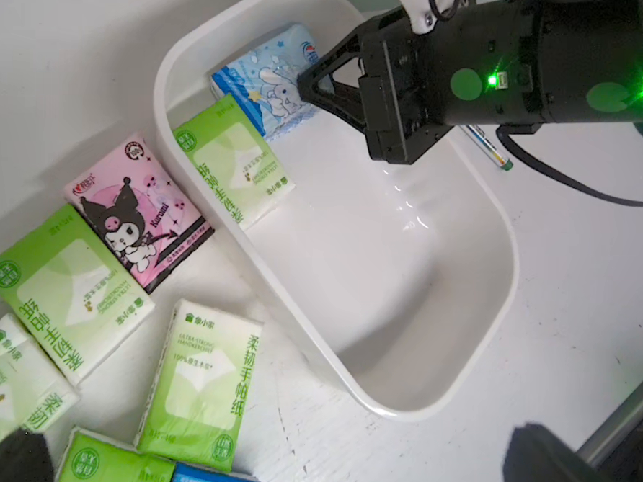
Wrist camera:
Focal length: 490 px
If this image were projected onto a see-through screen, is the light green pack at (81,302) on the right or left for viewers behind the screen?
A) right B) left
A
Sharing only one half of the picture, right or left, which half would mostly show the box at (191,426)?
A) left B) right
A
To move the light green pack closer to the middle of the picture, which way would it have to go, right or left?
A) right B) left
A
